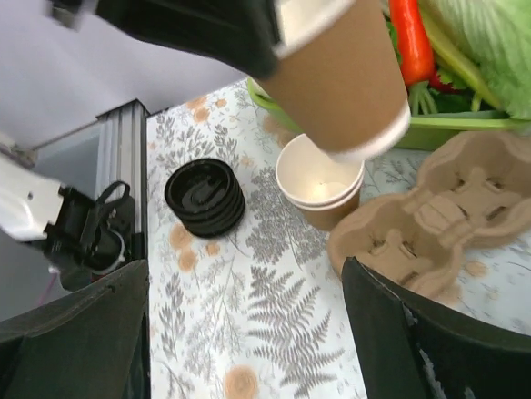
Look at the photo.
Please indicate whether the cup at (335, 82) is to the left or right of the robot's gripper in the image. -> right
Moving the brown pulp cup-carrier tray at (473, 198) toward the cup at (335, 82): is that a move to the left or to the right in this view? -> left
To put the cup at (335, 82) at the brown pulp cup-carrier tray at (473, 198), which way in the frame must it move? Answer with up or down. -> down
